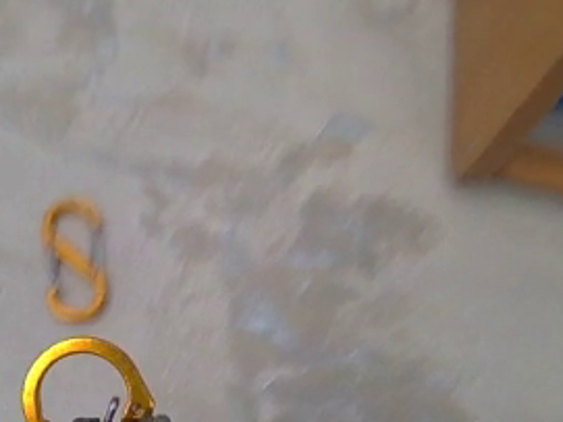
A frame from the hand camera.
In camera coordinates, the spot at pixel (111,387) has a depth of 0.292 m.
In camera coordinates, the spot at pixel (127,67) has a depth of 0.364 m.
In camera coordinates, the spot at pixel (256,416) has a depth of 0.300 m.
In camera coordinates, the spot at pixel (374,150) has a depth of 0.372 m.
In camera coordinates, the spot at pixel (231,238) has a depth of 0.334 m.
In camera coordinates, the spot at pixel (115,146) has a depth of 0.343 m.
